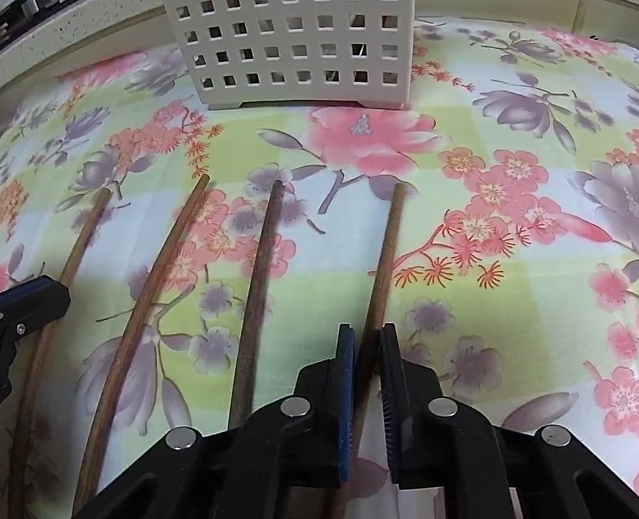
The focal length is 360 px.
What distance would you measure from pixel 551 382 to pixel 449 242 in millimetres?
73

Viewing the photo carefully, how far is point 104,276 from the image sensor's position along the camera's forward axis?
0.555ft

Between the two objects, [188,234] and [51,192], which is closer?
[188,234]

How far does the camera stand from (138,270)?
16.8cm

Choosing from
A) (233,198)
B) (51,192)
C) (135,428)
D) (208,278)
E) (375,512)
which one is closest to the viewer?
(375,512)

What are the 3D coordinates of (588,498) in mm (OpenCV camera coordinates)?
(52, 49, 46)

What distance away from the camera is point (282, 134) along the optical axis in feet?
0.674

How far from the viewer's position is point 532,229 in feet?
0.483

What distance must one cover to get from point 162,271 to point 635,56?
485 millimetres

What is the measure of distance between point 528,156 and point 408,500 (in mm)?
179

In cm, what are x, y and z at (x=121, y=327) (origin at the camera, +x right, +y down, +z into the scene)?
(-9.3, 3.2, 15.1)

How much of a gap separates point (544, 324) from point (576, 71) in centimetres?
24.4

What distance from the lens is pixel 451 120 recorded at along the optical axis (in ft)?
0.639

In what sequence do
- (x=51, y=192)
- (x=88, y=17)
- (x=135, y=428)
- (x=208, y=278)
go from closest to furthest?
(x=135, y=428) → (x=208, y=278) → (x=51, y=192) → (x=88, y=17)

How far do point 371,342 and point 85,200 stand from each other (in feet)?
0.671

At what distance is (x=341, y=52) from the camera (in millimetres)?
178

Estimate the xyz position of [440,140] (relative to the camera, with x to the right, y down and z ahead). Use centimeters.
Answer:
(6.6, -6.6, 18.6)

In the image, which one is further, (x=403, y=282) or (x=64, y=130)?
(x=64, y=130)

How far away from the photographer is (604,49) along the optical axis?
24.6 centimetres

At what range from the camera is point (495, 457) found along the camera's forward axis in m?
0.059

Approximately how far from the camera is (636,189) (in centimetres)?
14.9

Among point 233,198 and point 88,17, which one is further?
point 88,17
